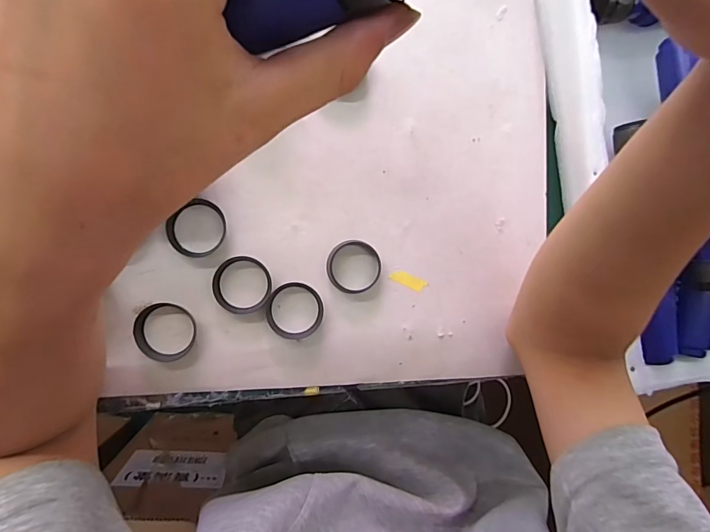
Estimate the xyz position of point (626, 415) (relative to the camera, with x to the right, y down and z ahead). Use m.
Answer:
(0.174, 0.096, 0.269)

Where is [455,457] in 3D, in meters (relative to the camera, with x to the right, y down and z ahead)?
(0.110, 0.210, 0.458)

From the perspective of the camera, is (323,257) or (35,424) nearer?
(35,424)

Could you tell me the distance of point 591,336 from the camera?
27.0cm

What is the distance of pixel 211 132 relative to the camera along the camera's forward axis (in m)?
0.11

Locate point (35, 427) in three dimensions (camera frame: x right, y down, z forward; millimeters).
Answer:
(-172, 87, 226)

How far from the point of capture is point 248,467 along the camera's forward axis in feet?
1.42

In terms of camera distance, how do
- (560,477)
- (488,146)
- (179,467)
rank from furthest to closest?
(179,467)
(488,146)
(560,477)

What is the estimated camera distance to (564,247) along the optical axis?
0.818 feet

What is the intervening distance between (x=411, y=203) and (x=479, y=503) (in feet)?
1.11

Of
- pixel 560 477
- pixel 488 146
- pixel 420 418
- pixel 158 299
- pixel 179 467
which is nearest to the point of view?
pixel 560 477

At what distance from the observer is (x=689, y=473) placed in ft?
2.00

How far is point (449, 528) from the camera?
0.42m

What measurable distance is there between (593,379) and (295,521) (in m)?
0.23

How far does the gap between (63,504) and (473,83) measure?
402mm

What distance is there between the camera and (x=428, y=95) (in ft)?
1.15

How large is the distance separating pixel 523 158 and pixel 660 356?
0.19 m

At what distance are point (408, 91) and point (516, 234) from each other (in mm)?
153

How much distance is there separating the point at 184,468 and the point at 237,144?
0.82 meters

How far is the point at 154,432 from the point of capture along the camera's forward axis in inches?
35.12

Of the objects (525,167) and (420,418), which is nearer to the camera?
(525,167)

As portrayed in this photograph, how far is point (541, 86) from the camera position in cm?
36.2

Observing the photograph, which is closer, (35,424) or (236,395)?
(35,424)
